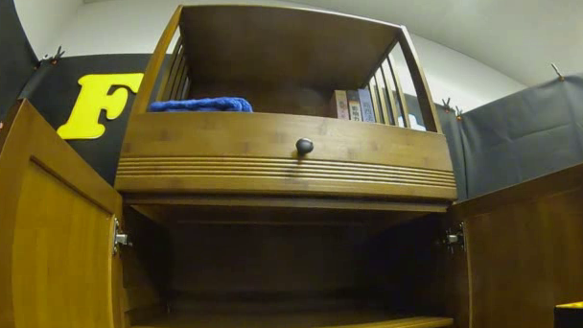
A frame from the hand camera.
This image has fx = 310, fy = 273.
Find how much deeper the spot at <290, 82> is than the wooden shoe cabinet at <284, 163> in this image.
=> 53.5 cm
Would you say the spot at <479, 147> is behind the blue cloth at <199, 105>, depth-wise, from the camera's view?
=> Yes
I'm trying to figure out if the spot at <444, 114> or the spot at <159, 308> is closer to the camera. Which?
=> The spot at <159, 308>
What's the z-distance of the spot at <238, 45> from the camera?
=> 82.8 cm
Which is closer: the spot at <518, 86>, the spot at <345, 236>?
=> The spot at <345, 236>
Any idea how far the wooden shoe cabinet at <284, 163> is from the blue cloth at <199, 105>?
=> 21.7 cm
What's the as-the-crow-flies distance from the spot at <159, 308> to the spot at <518, 86>?
=> 313.3 cm
